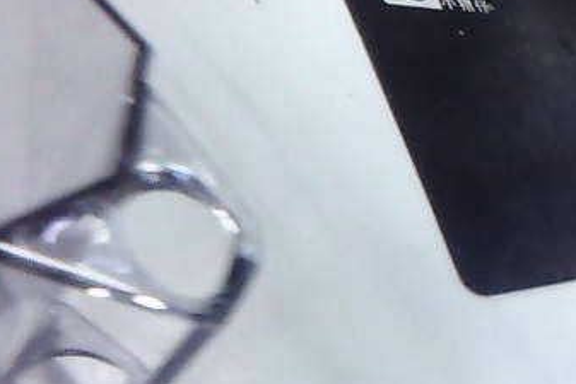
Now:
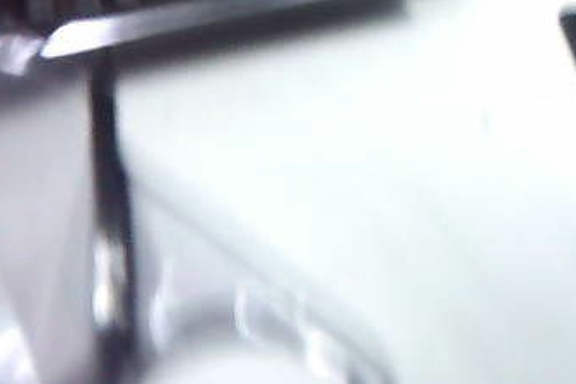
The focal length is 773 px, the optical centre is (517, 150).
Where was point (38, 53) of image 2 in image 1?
out of view
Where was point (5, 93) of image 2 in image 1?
out of view
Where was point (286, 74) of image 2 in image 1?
out of view
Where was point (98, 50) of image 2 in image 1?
out of view
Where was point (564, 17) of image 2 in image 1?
out of view
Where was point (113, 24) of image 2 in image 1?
out of view
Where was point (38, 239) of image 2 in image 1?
out of view
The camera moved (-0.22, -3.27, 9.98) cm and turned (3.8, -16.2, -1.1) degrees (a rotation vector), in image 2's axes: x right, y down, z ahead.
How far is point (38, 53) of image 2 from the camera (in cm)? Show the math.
Match in image 1: out of view, so can't triangulate
Depth ~ 17.5 cm
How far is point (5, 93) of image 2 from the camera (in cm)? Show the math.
Match in image 1: out of view, so can't triangulate
Depth ~ 19.2 cm
